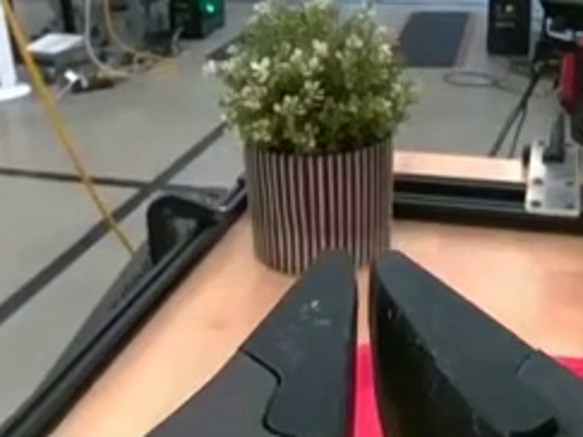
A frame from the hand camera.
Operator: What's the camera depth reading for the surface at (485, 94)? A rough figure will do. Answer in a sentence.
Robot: Relative to the camera, the surface at (485, 94) sits at a depth of 12ft.
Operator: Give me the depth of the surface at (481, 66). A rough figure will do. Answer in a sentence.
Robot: Seen from the camera, the surface at (481, 66) lies at a depth of 14ft.
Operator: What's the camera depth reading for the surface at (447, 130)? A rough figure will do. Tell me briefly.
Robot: The surface at (447, 130) sits 11ft from the camera.
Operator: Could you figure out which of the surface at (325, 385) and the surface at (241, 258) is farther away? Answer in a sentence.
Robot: Of the surface at (325, 385) and the surface at (241, 258), the one sitting further away is the surface at (241, 258).
